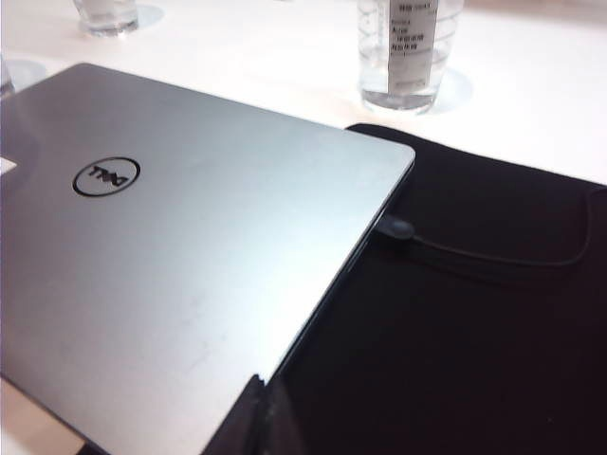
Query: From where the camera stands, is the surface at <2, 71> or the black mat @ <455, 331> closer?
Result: The black mat @ <455, 331> is the nearer one.
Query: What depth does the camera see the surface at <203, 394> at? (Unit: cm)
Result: It's 16.9 centimeters away.
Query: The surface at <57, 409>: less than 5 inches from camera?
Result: no
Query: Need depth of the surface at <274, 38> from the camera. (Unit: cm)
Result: 48.8 centimeters, roughly.
